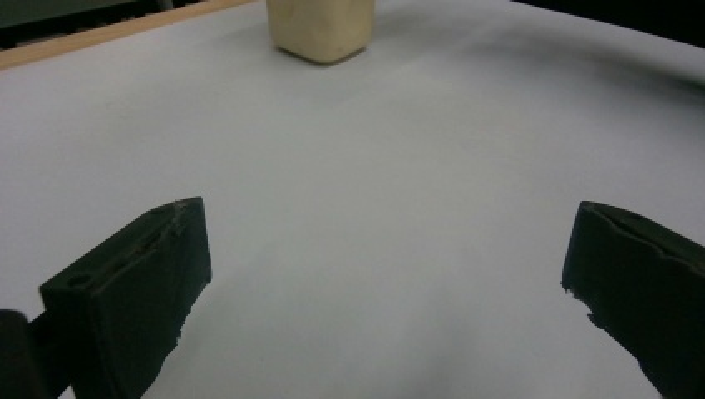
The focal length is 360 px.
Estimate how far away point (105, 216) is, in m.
0.193
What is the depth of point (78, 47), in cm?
37.5
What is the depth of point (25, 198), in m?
0.199
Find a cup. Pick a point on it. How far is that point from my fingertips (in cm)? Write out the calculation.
Where the fingertips would meet: at (383, 223), depth ≈ 11.4 cm
Cup: at (320, 29), depth ≈ 31.3 cm
Forward = object depth - fingertip depth = 31.3 - 11.4 = 19.9 cm
Right of the fingertips ≈ -3.8 cm
Down from the fingertips ≈ -15.6 cm
Straight-line distance = √(forward² + right² + down²) = √(19.9² + (-3.8)² + (-15.6)²) = 25.6 cm
